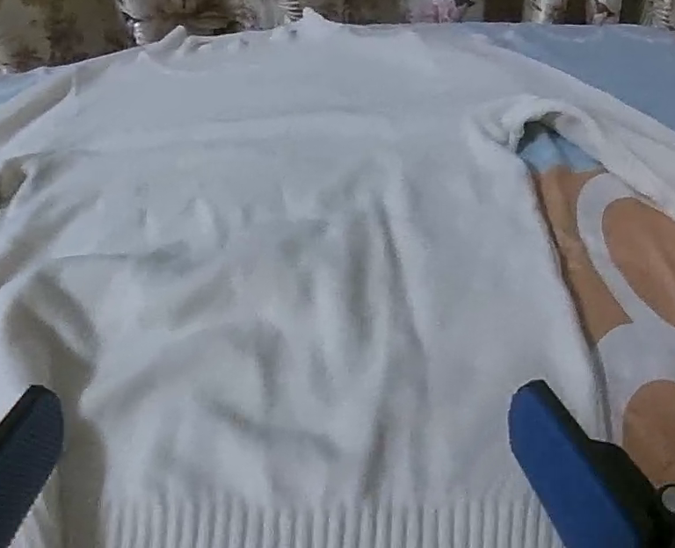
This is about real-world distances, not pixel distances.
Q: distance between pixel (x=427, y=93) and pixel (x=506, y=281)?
18.7 cm
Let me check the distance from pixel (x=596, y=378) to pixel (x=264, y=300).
18.0 cm
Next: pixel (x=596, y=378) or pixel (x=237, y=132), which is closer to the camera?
pixel (x=596, y=378)
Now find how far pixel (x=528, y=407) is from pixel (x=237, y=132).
34.3 cm
